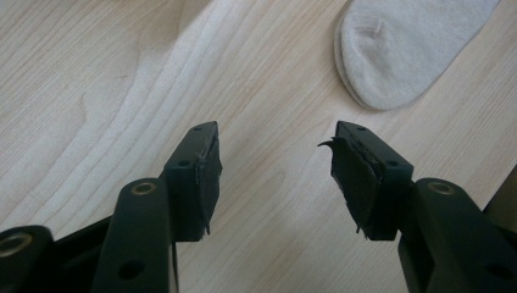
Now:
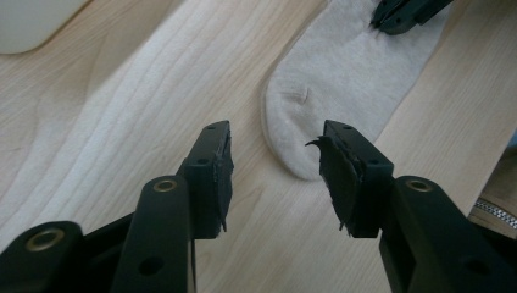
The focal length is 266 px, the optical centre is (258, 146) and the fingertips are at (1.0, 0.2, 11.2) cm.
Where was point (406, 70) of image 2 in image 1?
[478, 10]
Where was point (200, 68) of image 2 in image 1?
[277, 8]
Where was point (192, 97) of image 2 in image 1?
[269, 35]
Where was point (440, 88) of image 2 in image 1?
[505, 32]
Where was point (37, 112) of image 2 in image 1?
[139, 45]
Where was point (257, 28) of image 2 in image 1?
out of view
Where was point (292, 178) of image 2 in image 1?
[359, 109]
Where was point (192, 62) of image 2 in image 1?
[268, 4]
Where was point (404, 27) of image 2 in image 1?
out of view
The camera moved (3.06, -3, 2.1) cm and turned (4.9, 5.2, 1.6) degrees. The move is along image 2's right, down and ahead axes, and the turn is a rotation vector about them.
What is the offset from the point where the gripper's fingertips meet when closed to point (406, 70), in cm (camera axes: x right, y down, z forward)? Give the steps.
Same point in image 1: (478, 10)
Lens distortion: small
Corrected for the turn = (478, 10) rotated by (-4.9, -5.2, -1.6) degrees = (430, 40)
Disparity in y = 40 - 70 = -30 px
Pixels from centre = 40 - 146 = -106 px
Depth = (focal length · move down - pixels from centre · move ahead) / disparity = (266 · (-3) - (-106) · 2.1) / (-30) = (-798 - (-222.6)) / (-30) = -575.4 / (-30) = 19.2 cm
Right of the camera ≈ 10.8 cm
Down from the camera ≈ -5.6 cm
From the fingertips = (right, down, depth) - fingertips = (10.8, -5.6, 19.2) - (1.0, 0.2, 11.2) = (9.8, -5.8, 8.0) cm
Between the fingers? no
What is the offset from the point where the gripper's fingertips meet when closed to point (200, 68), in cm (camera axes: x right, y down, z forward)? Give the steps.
Same point in image 1: (277, 8)
Lens distortion: small
Corrected for the turn = (277, 8) rotated by (-4.9, -5.2, -1.6) degrees = (249, 36)
Disparity in x = 249 - 200 = 49 px
Pixels from centre = 249 - 258 = -9 px
Depth = (focal length · move right - pixels from centre · move ahead) / disparity = (266 · 3.06 - (-9) · 2.1) / 49 = (813.96 - (-18.9)) / 49 = 832.86 / 49 = 17.0 cm
Right of the camera = (x - centre x) · depth / focal length = (200 - 258) · 17.0 / 266 = -3.7 cm
Down from the camera = (y - centre y) · depth / focal length = (68 - 146) · 17.0 / 266 = -5.0 cm
From the fingertips = (right, down, depth) - fingertips = (-3.7, -5.0, 17.0) - (1.0, 0.2, 11.2) = (-4.7, -5.2, 5.8) cm
Between the fingers? no
